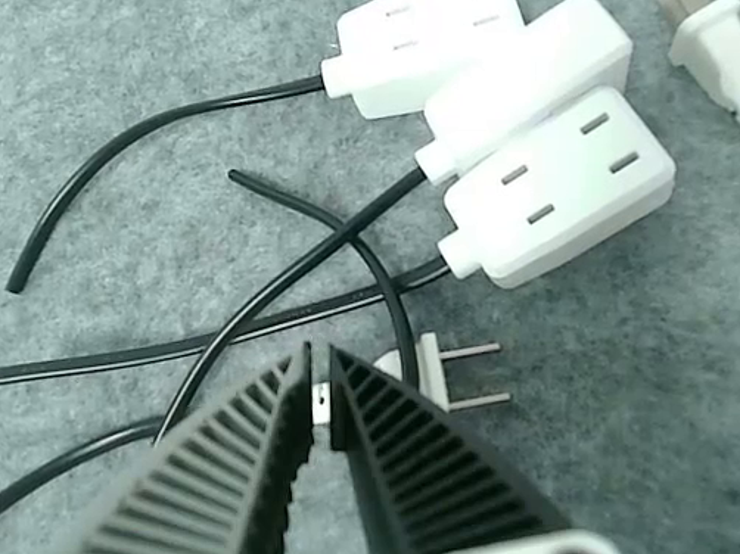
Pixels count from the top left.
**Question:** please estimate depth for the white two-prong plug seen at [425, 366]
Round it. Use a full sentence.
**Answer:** From the viewpoint of this photo, the white two-prong plug seen at [425, 366] is 14 cm away.

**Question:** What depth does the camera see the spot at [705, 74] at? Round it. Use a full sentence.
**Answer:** The distance between the lens and the spot at [705, 74] is 14 cm.

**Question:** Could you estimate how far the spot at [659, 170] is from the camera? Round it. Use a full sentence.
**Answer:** From where the picture was taken, the spot at [659, 170] is about 13 cm away.

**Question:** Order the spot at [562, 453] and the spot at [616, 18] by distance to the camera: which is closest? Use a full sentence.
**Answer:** The nearer to the camera, of the spot at [562, 453] and the spot at [616, 18], is the spot at [562, 453].

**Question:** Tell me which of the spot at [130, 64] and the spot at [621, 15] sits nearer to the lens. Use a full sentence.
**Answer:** In this photo, of the spot at [130, 64] and the spot at [621, 15], the one closer to the camera is the spot at [621, 15].

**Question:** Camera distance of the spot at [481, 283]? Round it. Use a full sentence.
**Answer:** Along the camera's viewing axis, the spot at [481, 283] is 15 cm out.

